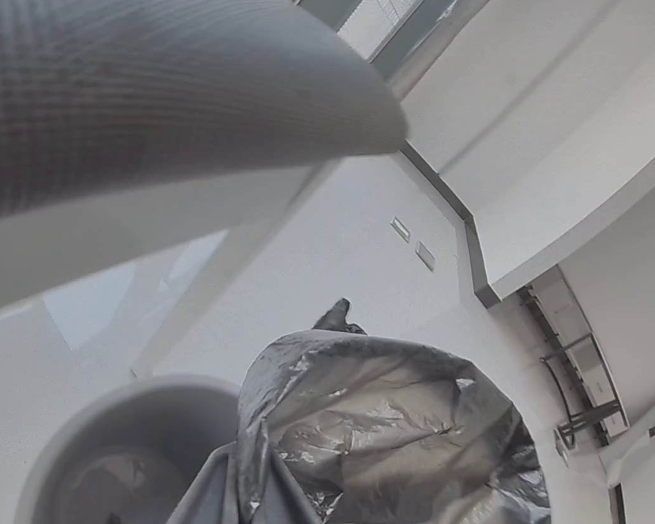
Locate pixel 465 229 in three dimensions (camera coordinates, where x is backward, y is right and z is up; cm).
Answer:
(-264.2, 111.3, 26.0)

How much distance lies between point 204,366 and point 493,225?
2.339 metres

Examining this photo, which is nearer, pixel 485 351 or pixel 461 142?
pixel 485 351

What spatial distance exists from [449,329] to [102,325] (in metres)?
1.197

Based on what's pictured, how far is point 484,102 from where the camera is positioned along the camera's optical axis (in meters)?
2.378

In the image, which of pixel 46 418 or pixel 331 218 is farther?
pixel 331 218

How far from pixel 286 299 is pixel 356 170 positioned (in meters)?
1.063

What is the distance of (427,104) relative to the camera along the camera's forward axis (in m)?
2.497

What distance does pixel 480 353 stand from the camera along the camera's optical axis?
1.394m

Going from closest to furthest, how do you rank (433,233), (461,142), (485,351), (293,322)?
(293,322)
(485,351)
(433,233)
(461,142)

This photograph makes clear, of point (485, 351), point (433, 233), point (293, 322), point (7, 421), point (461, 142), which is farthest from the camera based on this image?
point (461, 142)

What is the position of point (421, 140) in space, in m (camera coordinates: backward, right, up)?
(-2.656, 0.800, 0.985)

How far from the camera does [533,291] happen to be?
2.673 m

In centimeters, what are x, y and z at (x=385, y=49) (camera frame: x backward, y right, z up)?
(-218.0, 49.1, 151.3)

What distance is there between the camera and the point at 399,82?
2275 millimetres

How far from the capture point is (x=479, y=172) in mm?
2634

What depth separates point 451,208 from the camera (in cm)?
278.5

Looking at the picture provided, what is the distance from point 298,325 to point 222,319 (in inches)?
7.39

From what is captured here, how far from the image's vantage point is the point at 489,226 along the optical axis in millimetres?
2365

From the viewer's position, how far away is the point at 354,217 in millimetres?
1238

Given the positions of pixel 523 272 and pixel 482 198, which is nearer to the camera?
pixel 523 272

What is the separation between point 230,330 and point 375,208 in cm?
101.7

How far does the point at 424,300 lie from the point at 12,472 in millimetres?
1261
